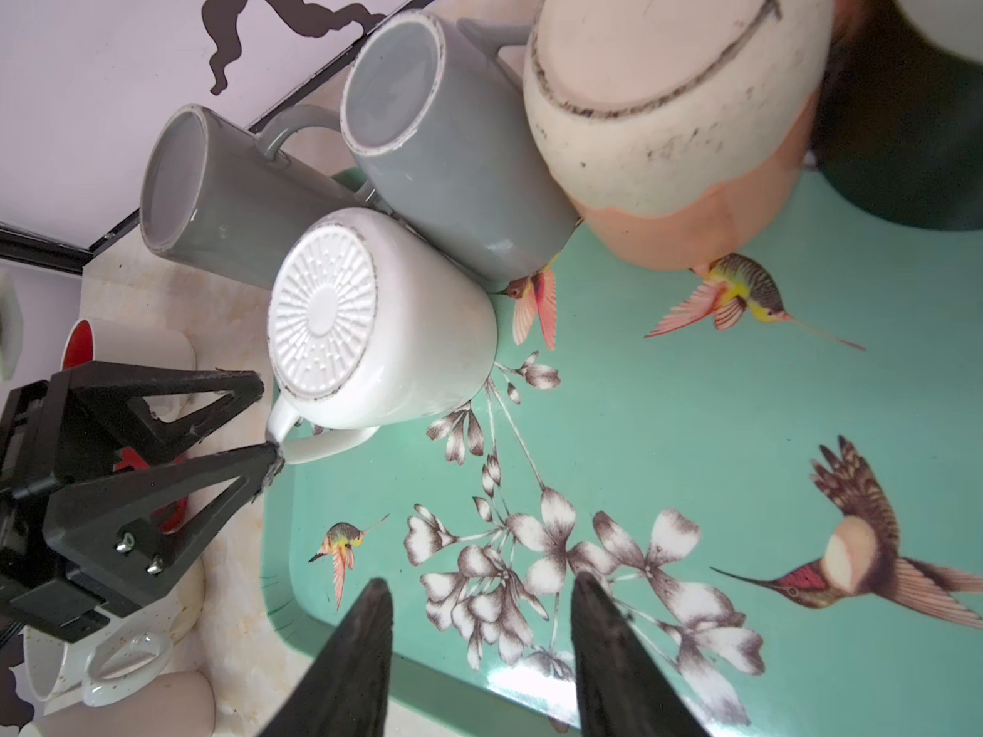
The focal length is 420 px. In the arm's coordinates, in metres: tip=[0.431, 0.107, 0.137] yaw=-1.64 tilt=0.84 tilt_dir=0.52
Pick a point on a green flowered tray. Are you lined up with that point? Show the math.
Green flowered tray: pixel (898, 630)
Where the gripper would land, going straight down: (621, 527)
Offset right in the picture ≈ 0.092 m
Offset up in the picture ≈ -0.025 m
Picture right, in the arm's axes = (cos(yaw), sin(yaw)) = (cos(-1.64), sin(-1.64)) = (-0.069, -0.998)
Picture up, in the arm's axes = (-sin(yaw), cos(yaw)) = (0.998, -0.069)
Move = offset right × picture right + offset up × picture up = 0.092 × (-0.069, -0.998) + (-0.025) × (0.998, -0.069) = (-0.031, -0.090) m
Target = tip + move = (0.431, 0.107) + (-0.031, -0.090) = (0.400, 0.017) m
Length of the move = √((-0.031)² + (-0.090)²) = 0.095 m
Lined up (within 0.02 m)? 0.095 ≥ 0.02, so no
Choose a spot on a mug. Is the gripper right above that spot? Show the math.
Mug: pixel (380, 322)
Where the gripper would land, going straight down: (621, 527)
Offset right in the picture ≈ -0.072 m
Offset up in the picture ≈ 0.080 m
Picture right, in the arm's axes = (cos(yaw), sin(yaw)) = (cos(-1.64), sin(-1.64)) = (-0.069, -0.998)
Picture up, in the arm's axes = (-sin(yaw), cos(yaw)) = (0.998, -0.069)
Move = offset right × picture right + offset up × picture up = -0.072 × (-0.069, -0.998) + 0.080 × (0.998, -0.069) = (0.085, 0.066) m
Target = tip + move = (0.431, 0.107) + (0.085, 0.066) = (0.516, 0.173) m
Length of the move = √(0.085² + 0.066²) = 0.108 m
Lined up (within 0.02 m)? 0.108 ≥ 0.02, so no
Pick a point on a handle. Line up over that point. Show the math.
Handle: pixel (104, 690)
Where the gripper would land, going straight down: (621, 527)
Offset right in the picture ≈ -0.331 m
Offset up in the picture ≈ -0.118 m
Picture right, in the arm's axes = (cos(yaw), sin(yaw)) = (cos(-1.64), sin(-1.64)) = (-0.069, -0.998)
Picture up, in the arm's axes = (-sin(yaw), cos(yaw)) = (0.998, -0.069)
Move = offset right × picture right + offset up × picture up = -0.331 × (-0.069, -0.998) + (-0.118) × (0.998, -0.069) = (-0.095, 0.338) m
Target = tip + move = (0.431, 0.107) + (-0.095, 0.338) = (0.336, 0.445) m
Length of the move = √((-0.095)² + 0.338²) = 0.351 m
Already lined up (within 0.02 m)? 0.351 ≥ 0.02, so no
